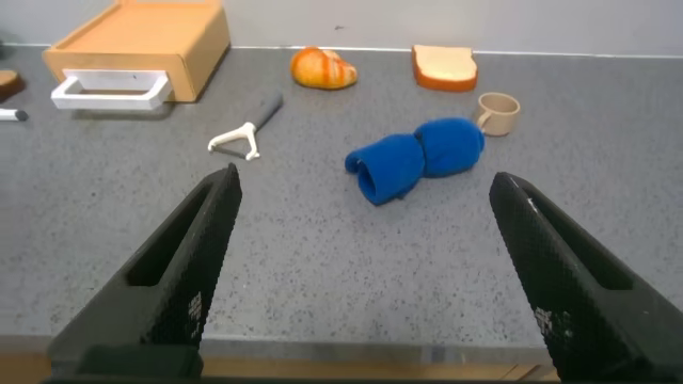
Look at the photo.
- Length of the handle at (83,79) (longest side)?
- 0.15 metres
